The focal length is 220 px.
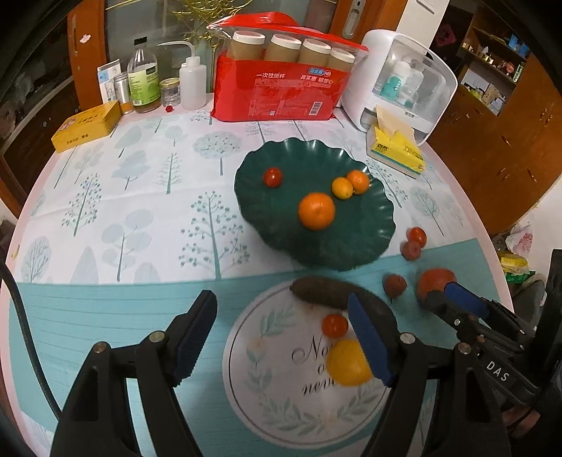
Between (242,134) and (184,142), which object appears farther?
(242,134)

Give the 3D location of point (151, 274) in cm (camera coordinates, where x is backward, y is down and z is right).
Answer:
(-21.5, 4.2, -14.8)

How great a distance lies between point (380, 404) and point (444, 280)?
0.178 metres

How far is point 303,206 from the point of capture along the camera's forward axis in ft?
0.867

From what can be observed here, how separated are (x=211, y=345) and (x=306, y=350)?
3.90 inches

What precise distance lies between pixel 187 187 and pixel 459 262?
508 mm

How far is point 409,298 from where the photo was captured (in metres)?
0.260

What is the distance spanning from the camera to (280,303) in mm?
230

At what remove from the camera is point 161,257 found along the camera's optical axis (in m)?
0.228

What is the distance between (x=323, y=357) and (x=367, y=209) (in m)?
0.227

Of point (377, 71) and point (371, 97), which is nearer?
point (377, 71)

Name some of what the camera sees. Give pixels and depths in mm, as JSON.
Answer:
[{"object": "dark green scalloped plate", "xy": [351, 256], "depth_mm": 256}, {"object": "small red tomato", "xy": [334, 324], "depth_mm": 205}, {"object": "dark overripe banana", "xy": [330, 295], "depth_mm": 217}]

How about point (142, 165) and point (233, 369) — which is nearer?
point (233, 369)

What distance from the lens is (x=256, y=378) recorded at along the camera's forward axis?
18.3 centimetres

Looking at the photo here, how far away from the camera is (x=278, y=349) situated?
0.667 feet

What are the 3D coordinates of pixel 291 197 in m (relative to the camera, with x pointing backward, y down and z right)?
(-0.302, -0.057, 0.017)

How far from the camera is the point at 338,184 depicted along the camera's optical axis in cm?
30.5

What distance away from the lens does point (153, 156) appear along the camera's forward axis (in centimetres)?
30.8
